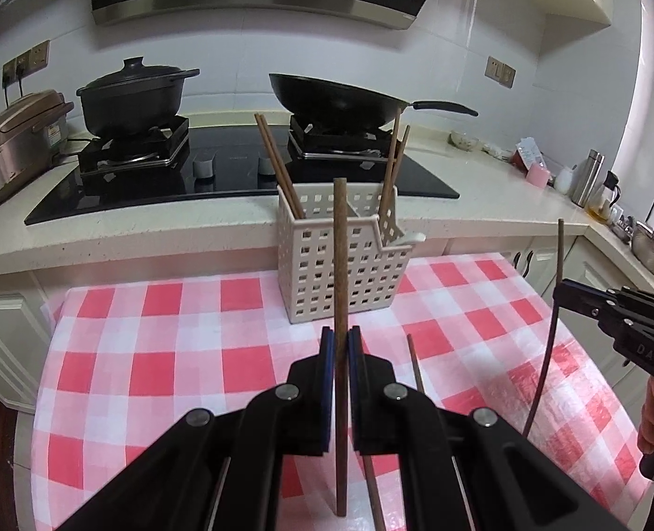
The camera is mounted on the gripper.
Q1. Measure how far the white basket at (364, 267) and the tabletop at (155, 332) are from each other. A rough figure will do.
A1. about 266 millimeters

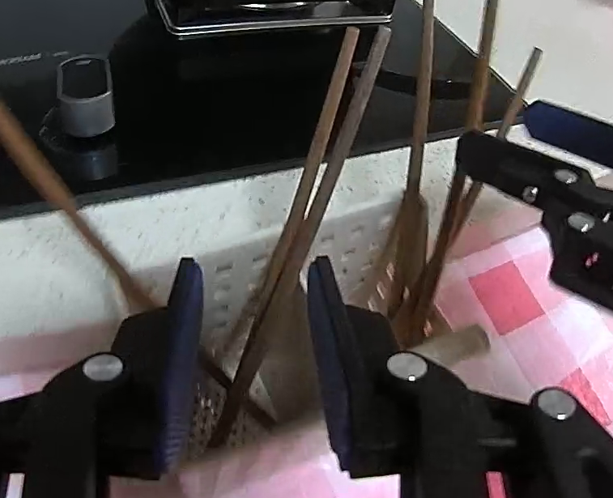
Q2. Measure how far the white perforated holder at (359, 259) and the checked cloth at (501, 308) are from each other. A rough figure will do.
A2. about 190 millimeters

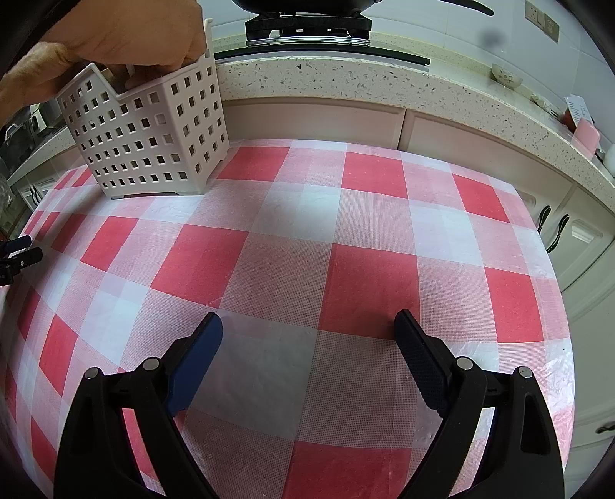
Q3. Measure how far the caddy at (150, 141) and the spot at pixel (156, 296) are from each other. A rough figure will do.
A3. about 117 millimeters

